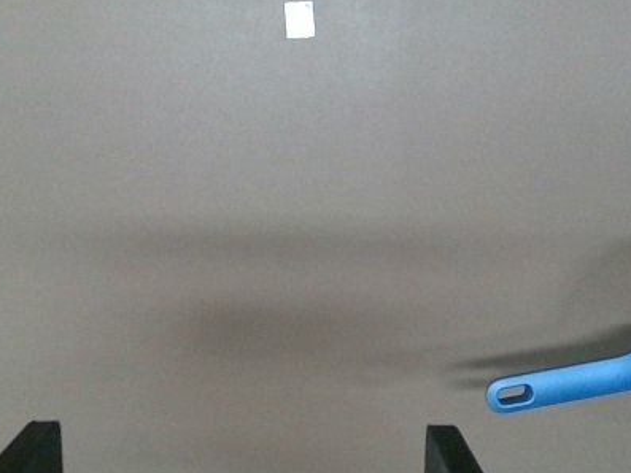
Prompt: left or right of the jaws: the small white tag @ (x=299, y=19)
Response: right

Prompt: Find the distance between the small white tag @ (x=299, y=19) and the camera. Give it in cm. Round it. Leave out the unit.
Response: 54

Prompt: How far above or below the gripper's pointing line is the small white tag @ (x=299, y=19) in the wrist camera image in cm? Round it.
Response: 19 up

